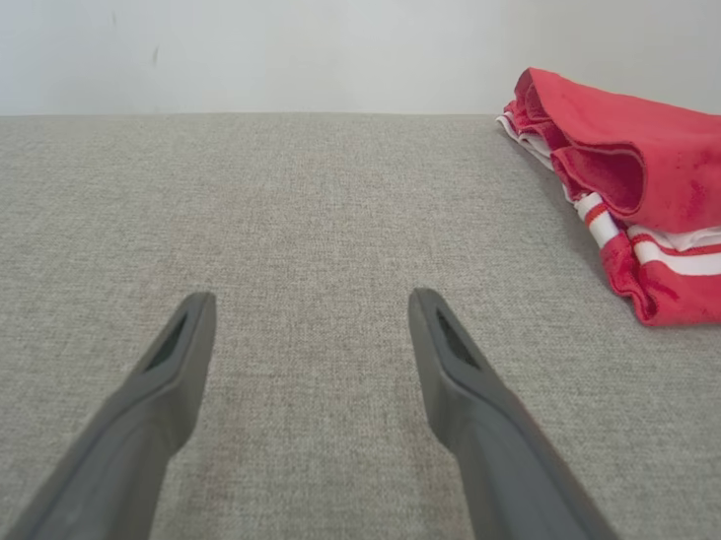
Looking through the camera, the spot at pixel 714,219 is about 6.8 in away.
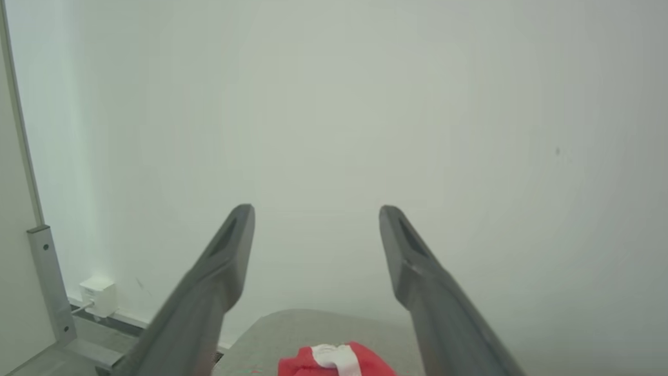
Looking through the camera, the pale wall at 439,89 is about 19.7 in away.
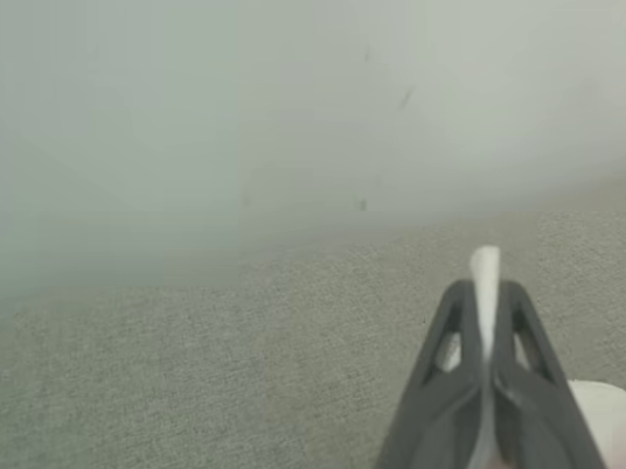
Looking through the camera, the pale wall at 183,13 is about 13.1 in away.
